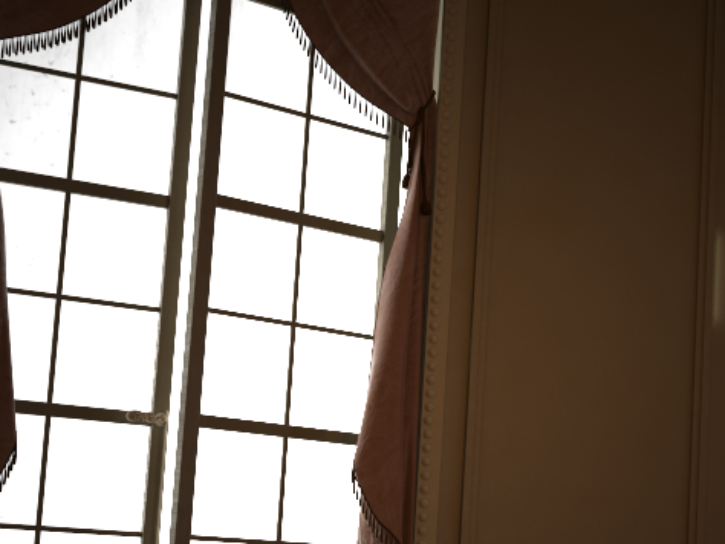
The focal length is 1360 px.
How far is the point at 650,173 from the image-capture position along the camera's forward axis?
4018 mm

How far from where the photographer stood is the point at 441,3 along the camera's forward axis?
4171 mm

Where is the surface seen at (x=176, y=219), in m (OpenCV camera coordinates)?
(-0.52, -0.15, 3.89)

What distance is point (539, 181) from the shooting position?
4.00 metres

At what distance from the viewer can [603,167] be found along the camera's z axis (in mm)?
4020

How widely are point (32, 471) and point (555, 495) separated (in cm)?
145

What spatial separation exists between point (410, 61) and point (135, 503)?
149 cm

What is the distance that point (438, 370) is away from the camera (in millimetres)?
3836

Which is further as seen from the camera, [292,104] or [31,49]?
[292,104]

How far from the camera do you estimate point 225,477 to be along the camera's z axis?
147 inches

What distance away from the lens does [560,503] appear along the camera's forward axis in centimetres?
380

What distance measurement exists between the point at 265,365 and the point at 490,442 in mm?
675

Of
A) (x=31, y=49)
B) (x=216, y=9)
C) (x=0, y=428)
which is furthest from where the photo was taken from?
(x=216, y=9)

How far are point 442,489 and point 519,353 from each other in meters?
0.45

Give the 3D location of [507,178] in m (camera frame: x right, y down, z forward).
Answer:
(0.42, -0.27, 3.99)

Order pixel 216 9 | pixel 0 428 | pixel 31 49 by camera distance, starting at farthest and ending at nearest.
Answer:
pixel 216 9 → pixel 31 49 → pixel 0 428

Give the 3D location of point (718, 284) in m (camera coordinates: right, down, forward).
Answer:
(1.04, 0.04, 3.94)

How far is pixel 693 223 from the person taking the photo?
3.99 meters

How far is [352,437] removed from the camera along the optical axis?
397 centimetres

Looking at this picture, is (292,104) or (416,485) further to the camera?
(292,104)

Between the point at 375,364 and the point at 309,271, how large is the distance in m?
0.39

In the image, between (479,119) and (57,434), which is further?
(479,119)

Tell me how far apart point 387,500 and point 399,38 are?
1.34m
